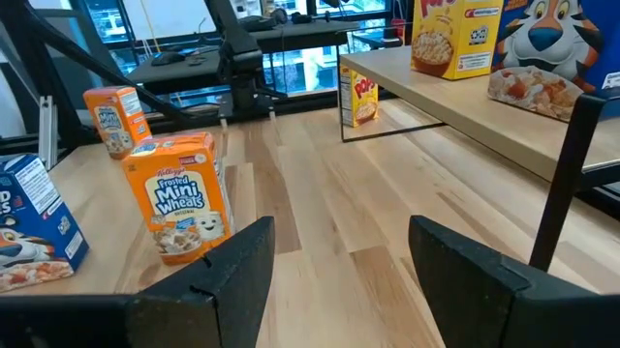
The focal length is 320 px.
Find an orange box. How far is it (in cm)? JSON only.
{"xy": [112, 101], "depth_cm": 51.4}
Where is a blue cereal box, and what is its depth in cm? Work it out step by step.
Location: (44, 246)
Endpoints: (44, 167), (44, 280)
Apparent span = 280 − 167 = 113 px
Real span ≈ 11.4 cm
Depth = focal length × real span / apparent span = 320 × 11.4 / 113 = 32.3 cm
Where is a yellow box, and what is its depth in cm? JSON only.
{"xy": [358, 91], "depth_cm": 57.8}
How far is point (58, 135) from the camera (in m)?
0.639
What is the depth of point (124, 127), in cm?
53.5
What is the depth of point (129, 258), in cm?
33.6
